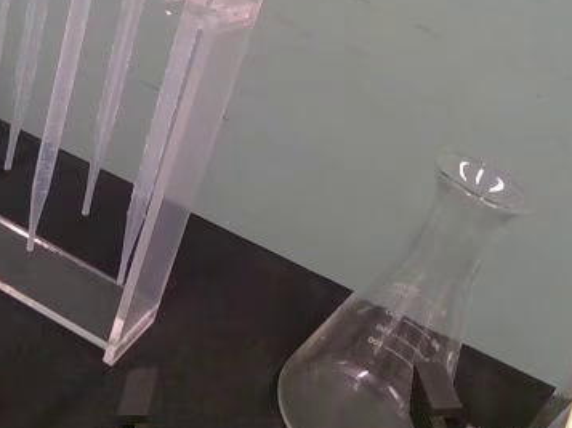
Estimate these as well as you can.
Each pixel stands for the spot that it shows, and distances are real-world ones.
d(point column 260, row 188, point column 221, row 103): 44.6 cm
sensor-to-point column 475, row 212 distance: 26.0 cm
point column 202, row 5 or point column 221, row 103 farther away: point column 221, row 103
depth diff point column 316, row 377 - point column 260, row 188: -41.7 cm
